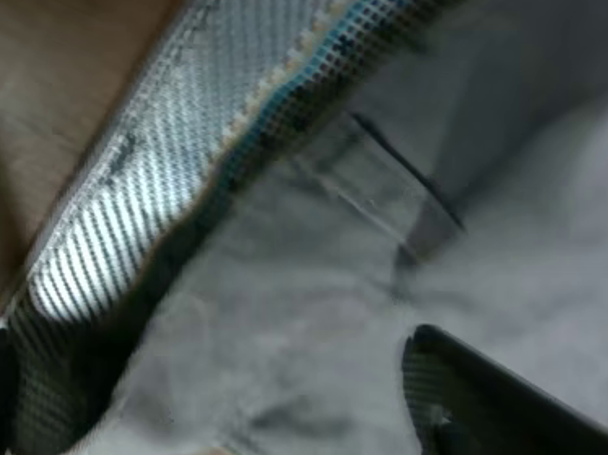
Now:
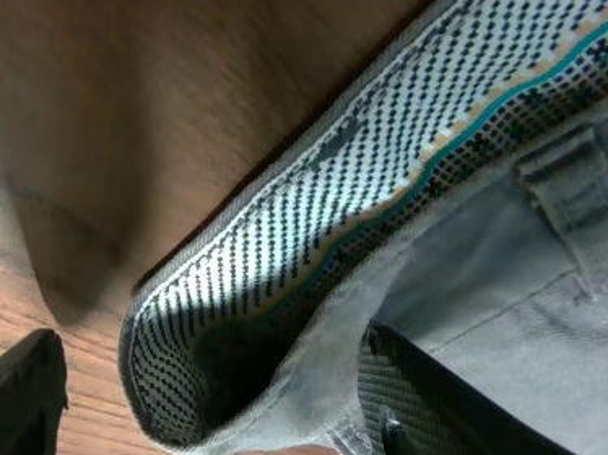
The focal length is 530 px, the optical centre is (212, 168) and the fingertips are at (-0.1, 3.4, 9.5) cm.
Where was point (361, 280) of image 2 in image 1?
[183, 292]
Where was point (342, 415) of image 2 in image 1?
[217, 423]
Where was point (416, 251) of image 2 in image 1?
[229, 257]
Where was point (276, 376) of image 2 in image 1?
[112, 399]
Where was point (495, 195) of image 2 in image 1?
[286, 194]
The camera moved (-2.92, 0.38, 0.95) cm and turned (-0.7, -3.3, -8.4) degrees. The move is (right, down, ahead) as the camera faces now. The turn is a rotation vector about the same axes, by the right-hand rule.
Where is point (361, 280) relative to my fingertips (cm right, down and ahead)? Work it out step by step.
In image 1: (183, 292)
Lens distortion: small
With the camera's turn undone = (183, 292) rotated by (0.7, 3.3, 8.4) degrees = (196, 282)
Disparity in x = 196 − 361 = -165 px
Pixels from centre = 196 − 212 = -16 px
Depth = (focal length × move right − pixels from centre × move ahead) / disparity = (530 × (-2.92) − (-16) × 0.95) / (-165) = (-1547.6 − (-15.2)) / (-165) = -1532.4 / (-165) = 9.3 cm
Right of the camera = (x − centre x) × depth / focal length = (361 − 212) × 9.3 / 530 = 2.6 cm
Down from the camera = (y − centre y) × depth / focal length = (280 − 168) × 9.3 / 530 = 2.0 cm
From the fingertips = (right, down, depth) − fingertips = (2.6, 2.0, 9.3) − (-0.1, 3.4, 9.5) = (2.7, -1.4, -0.2) cm
Between the fingers? maybe
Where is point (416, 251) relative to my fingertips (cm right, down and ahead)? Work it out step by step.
In image 1: (229, 257)
Lens distortion: small
With the camera's turn undone = (229, 257) rotated by (0.7, 3.3, 8.4) degrees = (247, 254)
Disparity in x = 247 − 416 = -169 px
Pixels from centre = 247 − 212 = 35 px
Depth = (focal length × move right − pixels from centre × move ahead) / disparity = (530 × (-2.92) − 35 × 0.95) / (-169) = (-1547.6 − 33.25) / (-169) = -1580.85 / (-169) = 9.4 cm
Right of the camera = (x − centre x) × depth / focal length = (416 − 212) × 9.4 / 530 = 3.6 cm
Down from the camera = (y − centre y) × depth / focal length = (251 − 168) × 9.4 / 530 = 1.5 cm
From the fingertips = (right, down, depth) − fingertips = (3.6, 1.5, 9.4) − (-0.1, 3.4, 9.5) = (3.7, -1.9, -0.1) cm
Between the fingers? no
